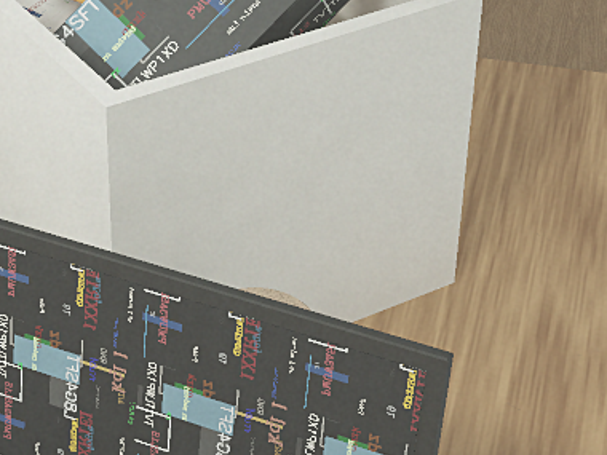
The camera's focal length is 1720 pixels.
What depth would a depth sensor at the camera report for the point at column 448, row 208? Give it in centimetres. 113.8
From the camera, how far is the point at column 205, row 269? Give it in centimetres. 103.8
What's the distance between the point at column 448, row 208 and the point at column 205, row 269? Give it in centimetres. 18.7
